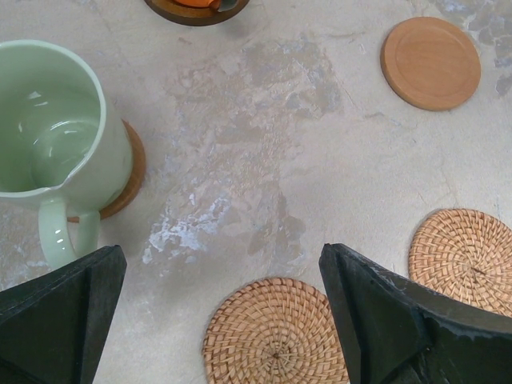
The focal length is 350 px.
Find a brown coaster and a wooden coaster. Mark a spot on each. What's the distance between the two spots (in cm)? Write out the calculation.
Brown coaster: pixel (130, 192), depth ~ 25.9 cm
Wooden coaster: pixel (430, 66), depth ~ 30.2 cm
Offset across the image ~ 27.5 cm
Depth offset = 30.2 - 25.9 = 4.3 cm
Distance = sqrt(offset across the image**2 + depth offset**2) = sqrt(27.5**2 + 4.3**2) = 27.8 cm
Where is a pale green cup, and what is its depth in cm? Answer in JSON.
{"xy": [28, 138], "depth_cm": 23.8}
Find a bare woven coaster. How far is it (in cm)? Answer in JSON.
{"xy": [469, 260], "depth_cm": 26.8}
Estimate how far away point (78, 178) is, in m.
0.17
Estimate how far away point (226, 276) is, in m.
0.26
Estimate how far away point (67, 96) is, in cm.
22.2
